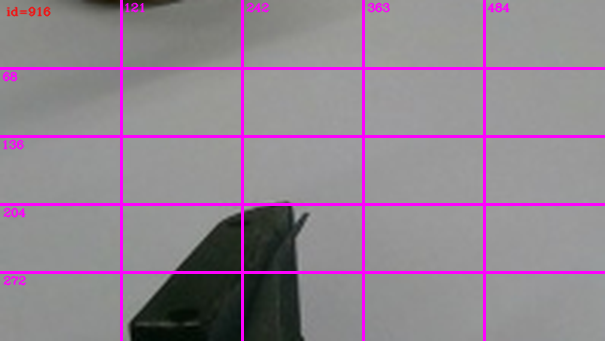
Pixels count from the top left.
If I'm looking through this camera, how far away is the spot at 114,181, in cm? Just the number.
17.8

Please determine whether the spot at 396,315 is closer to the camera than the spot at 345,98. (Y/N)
Y.

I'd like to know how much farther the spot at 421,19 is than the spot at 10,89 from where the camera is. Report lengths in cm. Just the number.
4.1

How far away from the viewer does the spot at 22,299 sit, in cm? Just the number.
15.2

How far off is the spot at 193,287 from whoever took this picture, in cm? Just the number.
7.8

